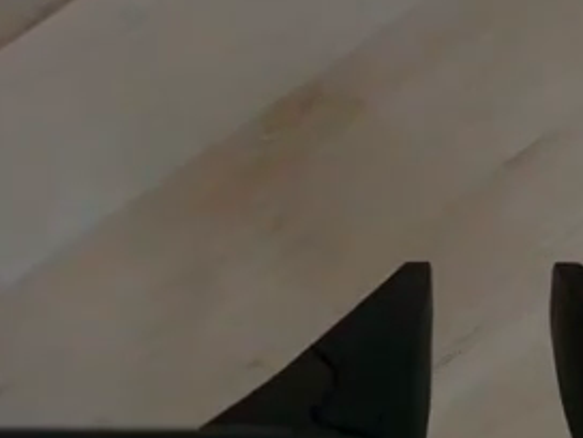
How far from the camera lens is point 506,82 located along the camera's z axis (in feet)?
0.569

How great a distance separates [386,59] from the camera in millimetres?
174

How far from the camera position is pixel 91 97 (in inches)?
7.05

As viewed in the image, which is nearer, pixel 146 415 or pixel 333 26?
pixel 333 26

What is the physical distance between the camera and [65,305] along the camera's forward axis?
18.9cm

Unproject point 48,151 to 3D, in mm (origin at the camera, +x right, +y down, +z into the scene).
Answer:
(-57, -17, 182)

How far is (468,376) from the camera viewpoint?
188 mm

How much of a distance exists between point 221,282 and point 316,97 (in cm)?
5.3

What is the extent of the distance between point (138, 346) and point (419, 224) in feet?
0.257

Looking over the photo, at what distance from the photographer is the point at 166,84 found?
178 millimetres

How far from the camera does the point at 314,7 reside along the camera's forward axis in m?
0.173

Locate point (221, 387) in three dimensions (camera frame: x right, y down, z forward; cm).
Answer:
(-1.7, 4.4, 19.1)

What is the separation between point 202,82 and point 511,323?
0.103 metres

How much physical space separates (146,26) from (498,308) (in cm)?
11.5

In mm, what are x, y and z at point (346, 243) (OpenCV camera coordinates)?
(15, 6, 183)

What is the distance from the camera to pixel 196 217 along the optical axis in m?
0.183

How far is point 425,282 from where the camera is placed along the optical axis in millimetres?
96

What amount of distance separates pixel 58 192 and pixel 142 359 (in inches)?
1.85
